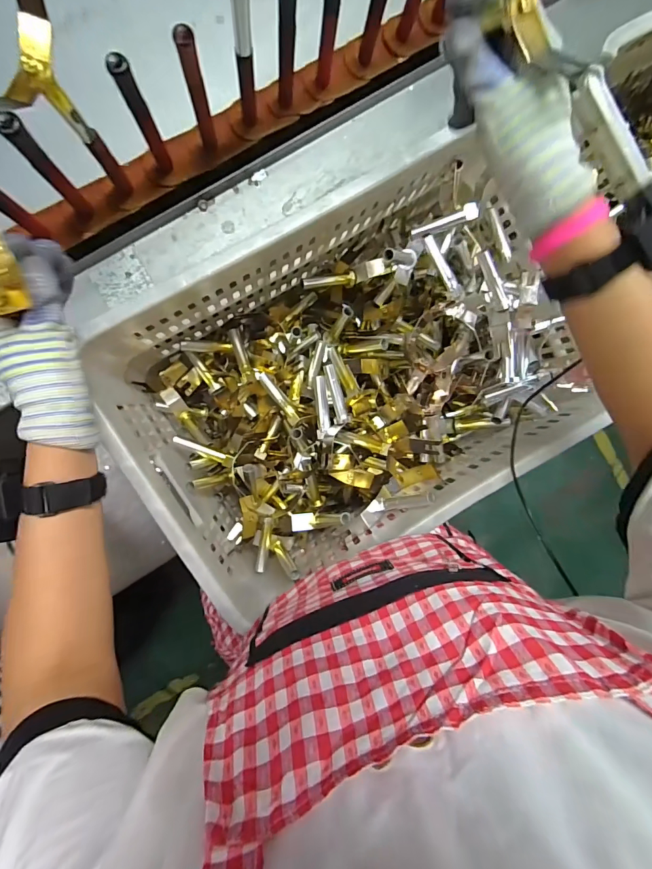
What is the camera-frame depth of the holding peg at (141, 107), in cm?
39.1
